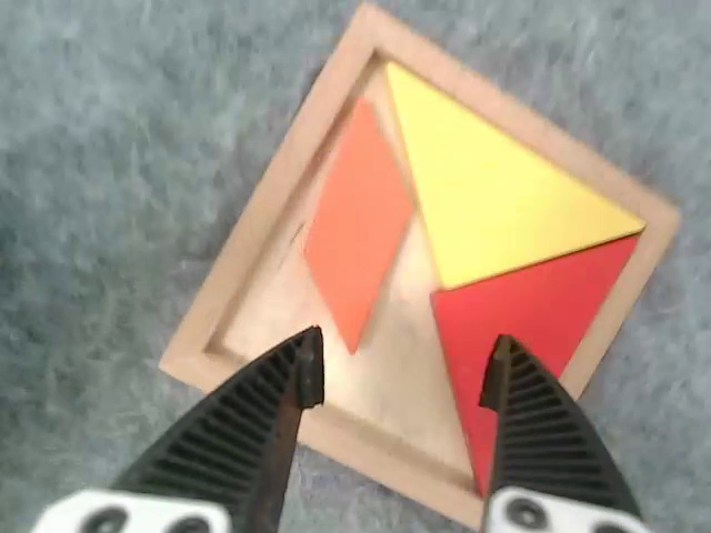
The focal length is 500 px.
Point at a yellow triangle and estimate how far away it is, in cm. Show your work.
Location: (502, 210)
Edges: (438, 267), (518, 142)
Size in pixels = √((518 - 438)² + (267 - 142)²) = 148 px
True size ≈ 4.7 cm
Distance from the camera = focal length × true size / size in pixels = 500 × 4.7 / 148 = 15.9 cm
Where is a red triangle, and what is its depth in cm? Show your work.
Location: (547, 302)
Edges: (444, 291), (564, 367)
Size in pixels = √((564 - 444)² + (367 - 291)²) = 142 px
True size ≈ 4.7 cm
Distance from the camera = focal length × true size / size in pixels = 500 × 4.7 / 142 = 16.5 cm
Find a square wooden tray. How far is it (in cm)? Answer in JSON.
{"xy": [386, 422], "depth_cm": 16.6}
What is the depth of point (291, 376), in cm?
10.8
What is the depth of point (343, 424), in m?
0.16
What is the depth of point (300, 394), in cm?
11.4
